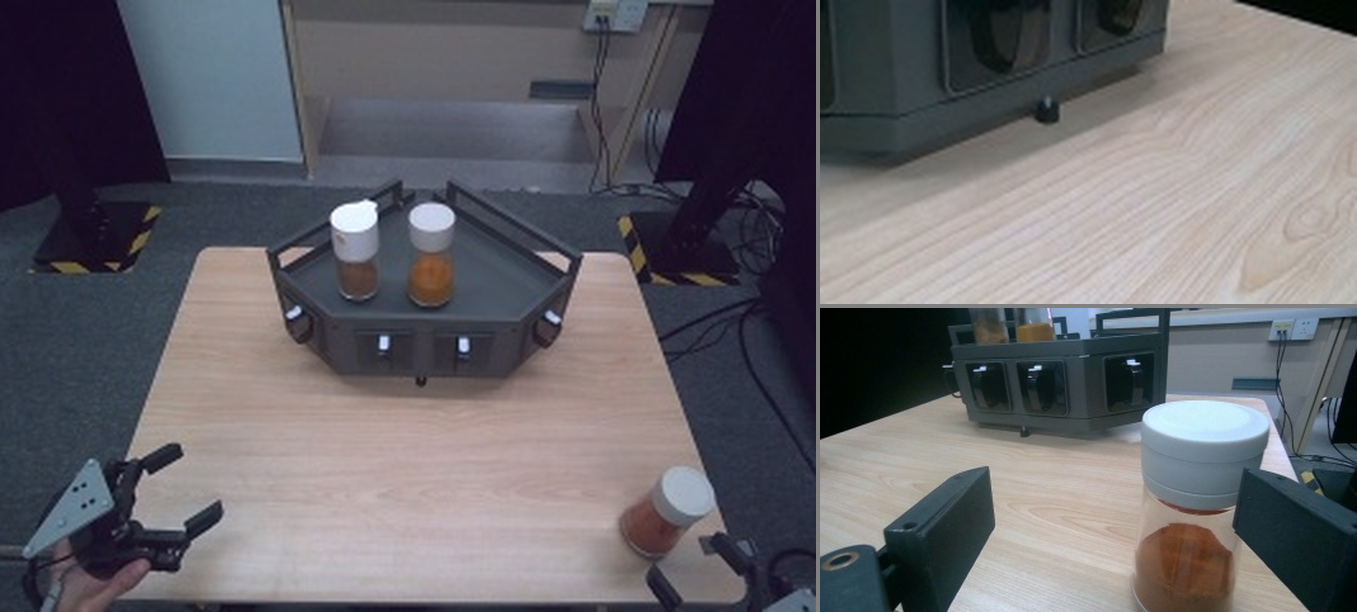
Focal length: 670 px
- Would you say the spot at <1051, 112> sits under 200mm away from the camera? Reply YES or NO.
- NO
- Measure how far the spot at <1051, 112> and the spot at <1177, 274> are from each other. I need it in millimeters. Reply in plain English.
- A straight line from the spot at <1051, 112> to the spot at <1177, 274> would be 158mm long.
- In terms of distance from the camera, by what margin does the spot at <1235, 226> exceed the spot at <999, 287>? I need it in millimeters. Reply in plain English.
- The difference in camera distance, the spot at <1235, 226> minus the spot at <999, 287>, is 63mm.
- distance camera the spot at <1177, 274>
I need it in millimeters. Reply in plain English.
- The distance between the lens and the spot at <1177, 274> is 310mm.
